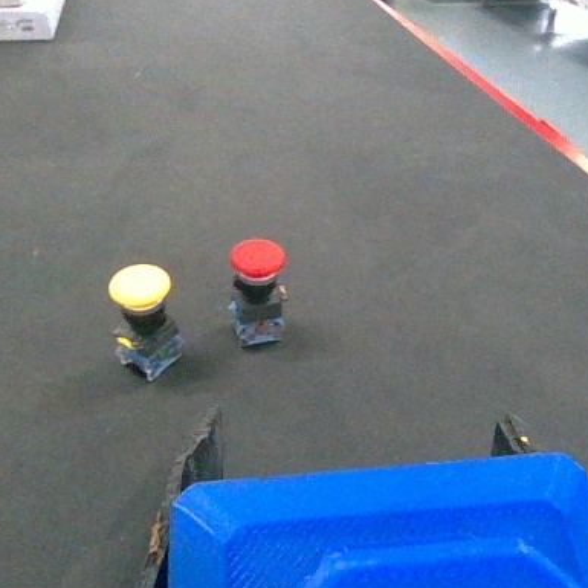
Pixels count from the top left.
(1) Can the hand, opened 2 centimetres, get around the yellow button seen at column 141, row 287?
Solution: No.
(2) How wide is the red button seen at column 255, row 258, for grasping purposes in cm?
Solution: 3.7
(3) Distance of the red button seen at column 255, row 258 relative to the yellow button seen at column 141, row 287 in cm?
Solution: 8.1
